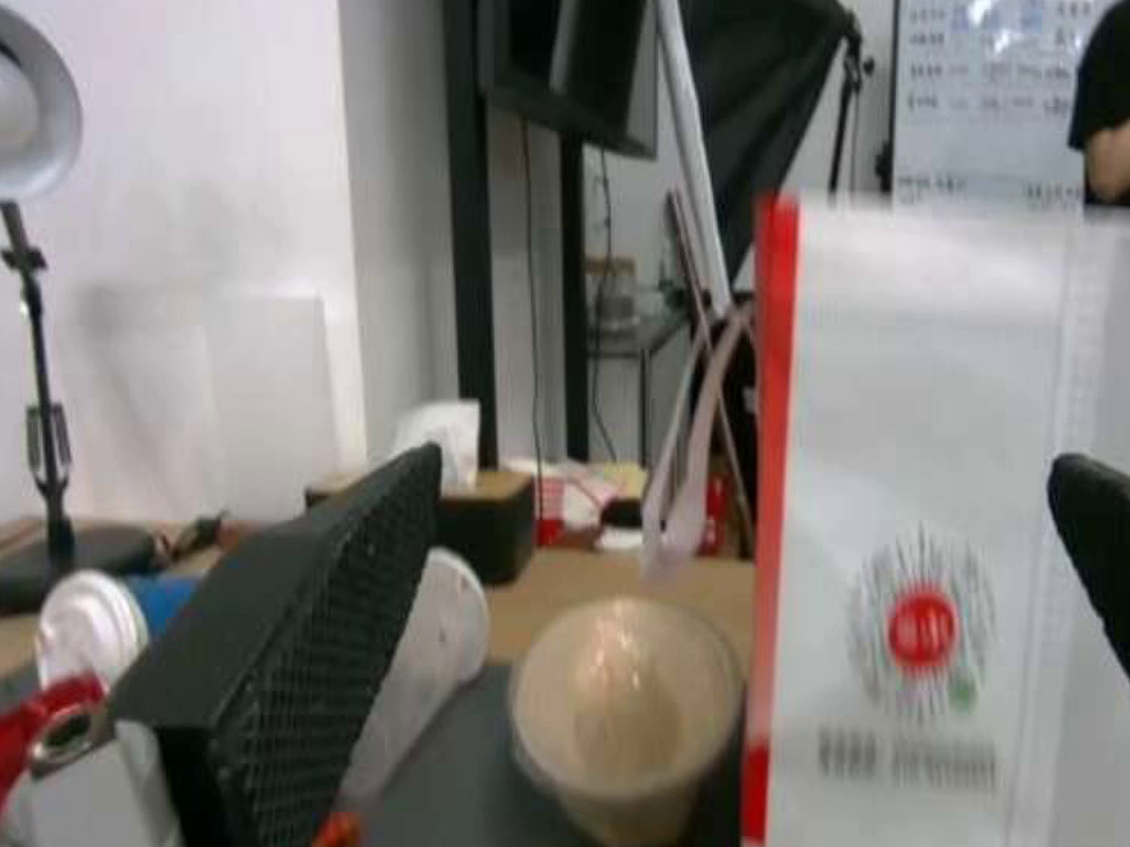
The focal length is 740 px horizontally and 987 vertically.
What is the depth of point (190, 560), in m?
0.84
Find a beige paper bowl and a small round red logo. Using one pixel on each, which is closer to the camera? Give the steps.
Beige paper bowl: at (628, 691), depth ≈ 55.4 cm
Small round red logo: at (922, 619), depth ≈ 22.9 cm
Compare the depths: 22.9 < 55.4
Closer to the camera: small round red logo
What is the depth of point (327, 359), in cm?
84.5
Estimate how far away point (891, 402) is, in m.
0.22
